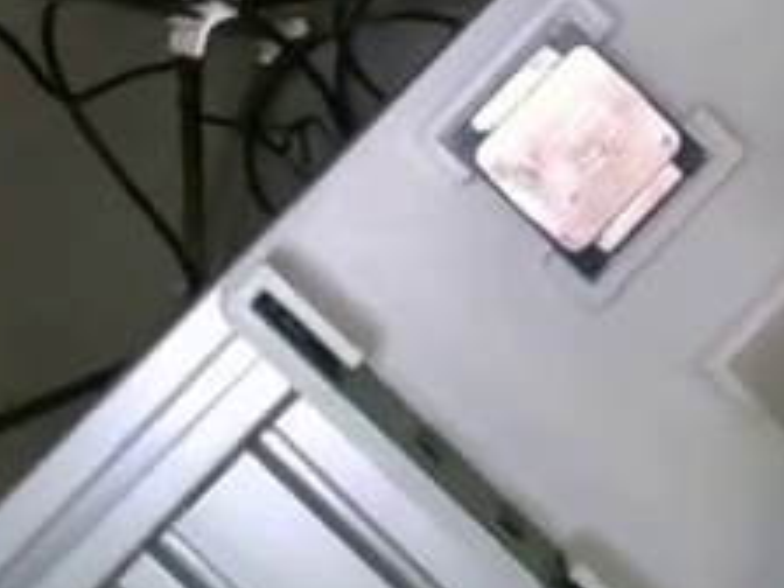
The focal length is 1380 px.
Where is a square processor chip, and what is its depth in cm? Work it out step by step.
Location: (568, 138)
Opposite edges: (509, 80), (645, 216)
Apparent size = √((645 - 509)² + (216 - 80)²) = 192 px
Actual size ≈ 5.0 cm
Depth = focal length · actual size / apparent size = 1380 · 5.0 / 192 = 35.9 cm
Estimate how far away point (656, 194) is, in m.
0.357
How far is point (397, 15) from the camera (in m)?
1.228
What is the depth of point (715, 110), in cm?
36.6
